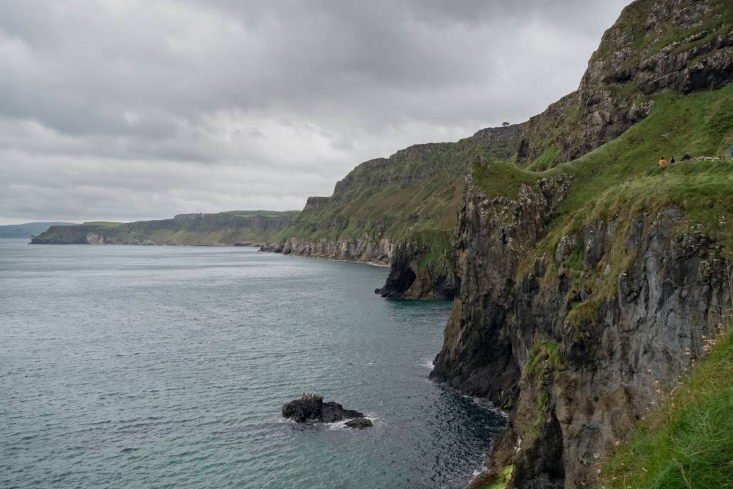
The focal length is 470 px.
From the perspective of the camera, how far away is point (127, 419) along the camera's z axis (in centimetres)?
4576

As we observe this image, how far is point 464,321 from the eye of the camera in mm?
56155

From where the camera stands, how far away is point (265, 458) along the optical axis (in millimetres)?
38054

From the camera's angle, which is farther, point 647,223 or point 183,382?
point 183,382

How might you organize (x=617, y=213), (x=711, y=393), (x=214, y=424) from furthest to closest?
(x=214, y=424) > (x=617, y=213) > (x=711, y=393)

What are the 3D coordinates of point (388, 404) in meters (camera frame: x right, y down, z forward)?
(2.32, 16.74, 48.88)

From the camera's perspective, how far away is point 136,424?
44.8 metres

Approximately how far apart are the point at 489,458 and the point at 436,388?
15.9 meters

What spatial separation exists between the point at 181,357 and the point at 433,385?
118 ft

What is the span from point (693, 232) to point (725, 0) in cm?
6475

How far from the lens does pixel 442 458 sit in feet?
123

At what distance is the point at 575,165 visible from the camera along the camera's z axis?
57.0 metres

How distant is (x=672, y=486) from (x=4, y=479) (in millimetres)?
44522

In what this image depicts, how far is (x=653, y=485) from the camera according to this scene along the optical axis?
6950 mm

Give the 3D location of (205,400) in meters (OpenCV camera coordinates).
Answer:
(-16.92, 16.52, 50.16)

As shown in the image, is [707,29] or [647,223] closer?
[647,223]

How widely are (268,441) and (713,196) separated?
3726 centimetres

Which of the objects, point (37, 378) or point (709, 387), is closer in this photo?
point (709, 387)

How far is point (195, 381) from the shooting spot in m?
56.3

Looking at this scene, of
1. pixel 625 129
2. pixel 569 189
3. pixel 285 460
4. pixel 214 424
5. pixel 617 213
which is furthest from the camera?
pixel 625 129

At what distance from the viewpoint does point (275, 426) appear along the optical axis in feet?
145

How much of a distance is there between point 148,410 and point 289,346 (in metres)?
26.1

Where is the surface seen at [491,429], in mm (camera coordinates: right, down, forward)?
(11723, 17233, 43230)
